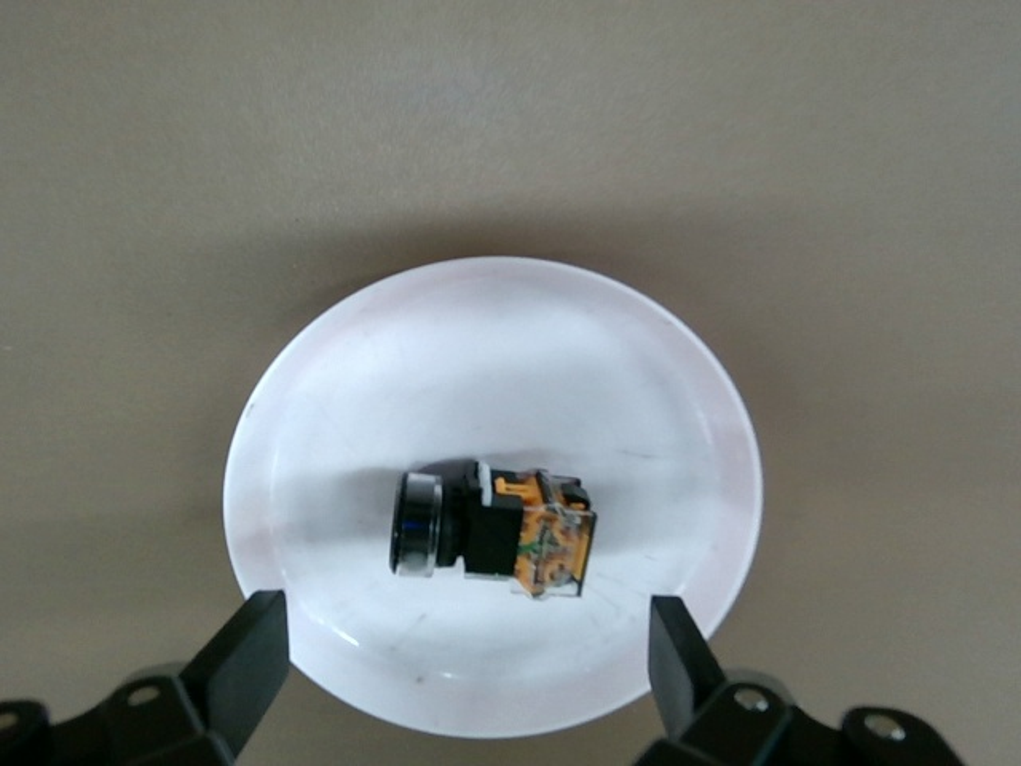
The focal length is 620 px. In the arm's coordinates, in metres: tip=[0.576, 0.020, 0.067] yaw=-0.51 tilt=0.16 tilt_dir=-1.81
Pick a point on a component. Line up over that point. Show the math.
Component: pixel (522, 525)
Where the gripper would land: (474, 539)
Gap right in the picture ≈ 0.016 m
Gap up in the picture ≈ 0.003 m
Picture right, in the arm's axes = (cos(yaw), sin(yaw)) = (cos(-0.51), sin(-0.51)) = (0.873, -0.488)
Picture up, in the arm's axes = (-sin(yaw), cos(yaw)) = (0.488, 0.873)
Move = gap right · picture right + gap up · picture up = 0.016 · (0.873, -0.488) + 0.003 · (0.488, 0.873) = (0.015, -0.005) m
Goal = tip + move = (0.576, 0.020) + (0.015, -0.005) = (0.591, 0.015) m
Distance to move = √(0.015² + (-0.005)²) = 0.016 m
Already lined up (within 0.02 m)? 0.016 < 0.02, so yes
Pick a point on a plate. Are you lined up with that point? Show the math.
Plate: pixel (512, 363)
Where the gripper would land: (474, 539)
Gap right in the picture ≈ 0.015 m
Gap up in the picture ≈ 0.053 m
Picture right, in the arm's axes = (cos(yaw), sin(yaw)) = (cos(-0.51), sin(-0.51)) = (0.873, -0.488)
Picture up, in the arm's axes = (-sin(yaw), cos(yaw)) = (0.488, 0.873)
Move = gap right · picture right + gap up · picture up = 0.015 · (0.873, -0.488) + 0.053 · (0.488, 0.873) = (0.039, 0.039) m
Goal = tip + move = (0.576, 0.020) + (0.039, 0.039) = (0.615, 0.059) m
Distance to move = √(0.039² + 0.039²) = 0.055 m
Lined up (within 0.02 m)? 0.055 ≥ 0.02, so no
